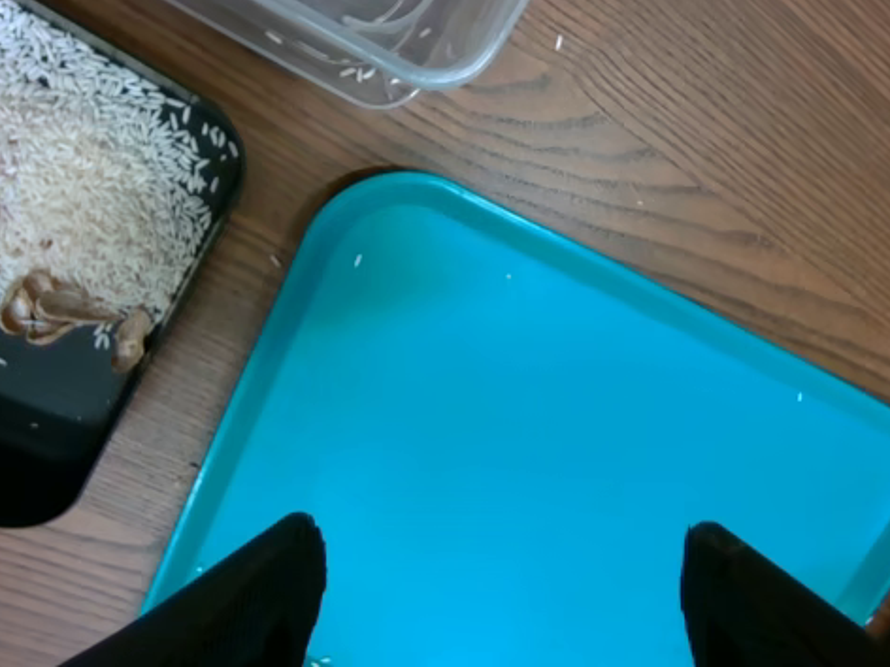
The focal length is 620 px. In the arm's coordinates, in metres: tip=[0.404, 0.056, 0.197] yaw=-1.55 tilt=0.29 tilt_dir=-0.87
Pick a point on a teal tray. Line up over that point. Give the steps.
Teal tray: at (510, 413)
Spot straight below the gripper: (403, 288)
Gap right in the image ≈ 0.052 m
Gap up in the image ≈ -0.066 m
Image right, in the arm's axes = (cos(yaw), sin(yaw)) = (cos(-1.55), sin(-1.55)) = (0.021, -1.000)
Image up, in the arm's axes = (-sin(yaw), cos(yaw)) = (1.000, 0.021)
Move = gap right × image right + gap up × image up = 0.052 × (0.021, -1.000) + (-0.066) × (1.000, 0.021) = (-0.065, -0.053) m
New position = tip + move = (0.404, 0.056) + (-0.065, -0.053) = (0.339, 0.003) m
Distance to move = √((-0.065)² + (-0.053)²) = 0.084 m
Lined up before moving (within 0.02 m)? 0.084 ≥ 0.02, so no
